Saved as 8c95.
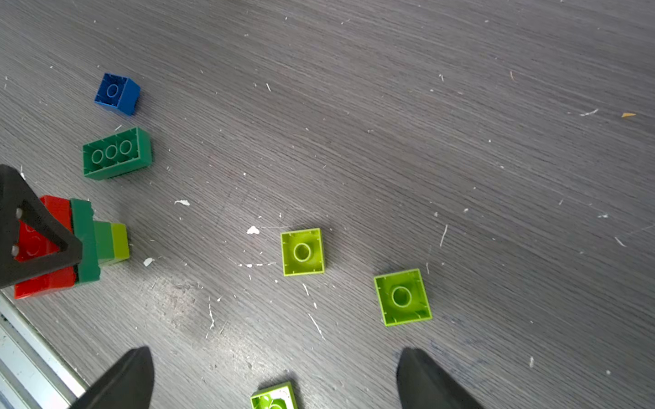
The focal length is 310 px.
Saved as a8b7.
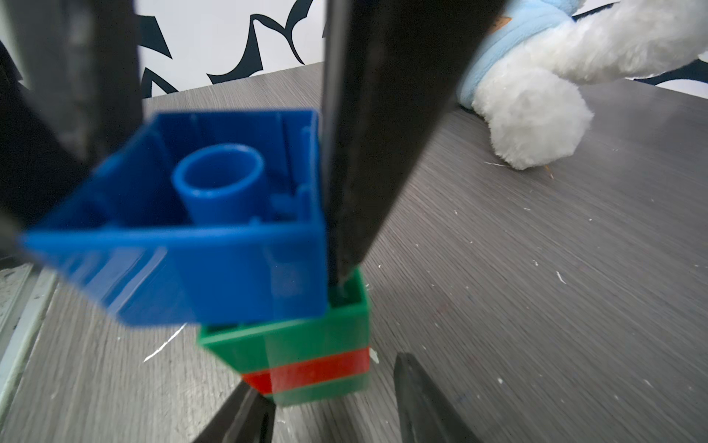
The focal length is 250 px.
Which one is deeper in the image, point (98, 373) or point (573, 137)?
point (573, 137)
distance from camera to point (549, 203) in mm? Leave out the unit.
202
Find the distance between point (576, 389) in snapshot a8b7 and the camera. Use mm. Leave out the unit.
118
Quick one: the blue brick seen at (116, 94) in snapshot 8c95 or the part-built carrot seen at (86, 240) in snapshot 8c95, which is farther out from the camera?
blue brick
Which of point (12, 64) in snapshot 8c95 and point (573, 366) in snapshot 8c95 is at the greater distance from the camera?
point (12, 64) in snapshot 8c95
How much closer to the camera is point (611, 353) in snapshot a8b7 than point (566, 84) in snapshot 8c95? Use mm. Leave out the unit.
136
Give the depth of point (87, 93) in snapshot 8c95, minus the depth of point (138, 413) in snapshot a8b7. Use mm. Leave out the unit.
183
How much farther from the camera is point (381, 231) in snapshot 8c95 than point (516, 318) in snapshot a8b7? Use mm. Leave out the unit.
116
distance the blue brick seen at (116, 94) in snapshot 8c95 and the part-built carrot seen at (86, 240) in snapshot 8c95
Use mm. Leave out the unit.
144
